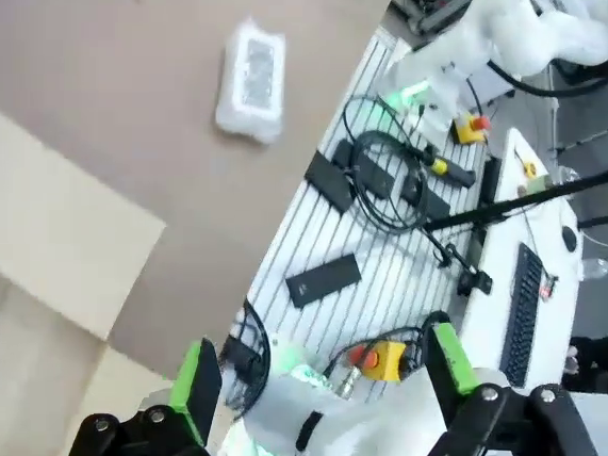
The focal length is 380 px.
Question: What's the distance from my viewpoint to the wrapped clock at pixel (251, 66) in inches? Number only.
Answer: 19.5

Question: Is the surface at (356, 39) out past 20 in from the camera? Return a boolean.
Answer: true

Question: Please tell me the depth of the surface at (556, 265) as seen from the camera. Report lengths in inches. Number only.
Answer: 45.4

